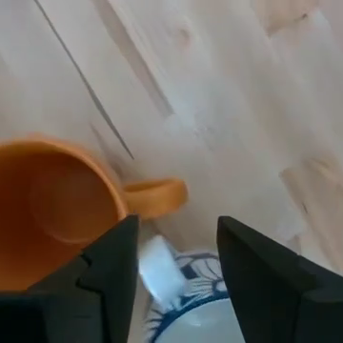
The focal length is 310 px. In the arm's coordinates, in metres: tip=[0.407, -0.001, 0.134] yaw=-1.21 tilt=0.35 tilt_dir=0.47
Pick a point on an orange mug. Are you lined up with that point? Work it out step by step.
Orange mug: at (25, 224)
Where the gripper would land: (175, 213)
Error right in the image ≈ -0.098 m
Error up in the image ≈ -0.013 m
Image right, in the arm's axes = (cos(yaw), sin(yaw)) = (cos(-1.21), sin(-1.21)) = (0.353, -0.936)
Image up, in the arm's axes = (-sin(yaw), cos(yaw)) = (0.936, 0.353)
Move = error right * image right + error up * image up = -0.098 * (0.353, -0.936) + (-0.013) * (0.936, 0.353) = (-0.047, 0.087) m
New position = tip + move = (0.407, -0.001) + (-0.047, 0.087) = (0.360, 0.086) m
Length of the move = sqrt((-0.047)^2 + 0.087^2) = 0.099 m
Lined up (within 0.02 m)? 0.099 >= 0.02, so no
